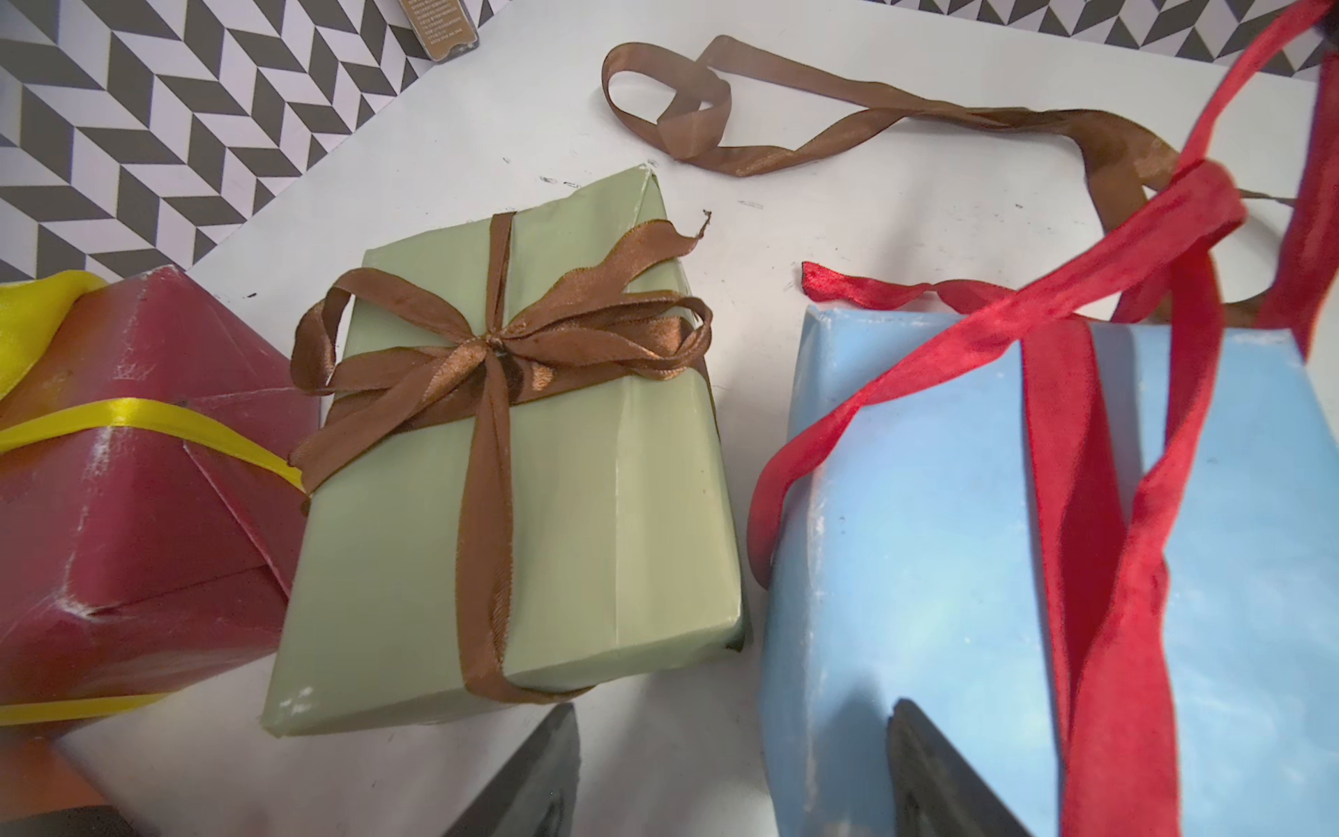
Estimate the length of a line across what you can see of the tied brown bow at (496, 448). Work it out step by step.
True span: about 16.2 cm
Endpoints: (485, 696), (507, 214)
Span in the image = sqrt((507 - 485)^2 + (696 - 214)^2) = 483 px
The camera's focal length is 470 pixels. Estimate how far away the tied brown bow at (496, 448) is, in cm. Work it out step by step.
Distance from the camera = focal length * true span / span in the image = 470 * 16.2 / 483 = 15.8 cm
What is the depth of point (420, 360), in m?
0.16
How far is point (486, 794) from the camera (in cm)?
6.7
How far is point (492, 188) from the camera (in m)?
0.32
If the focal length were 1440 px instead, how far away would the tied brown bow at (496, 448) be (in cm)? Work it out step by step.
Distance from the camera = focal length * true span / span in the image = 1440 * 16.2 / 483 = 48.3 cm
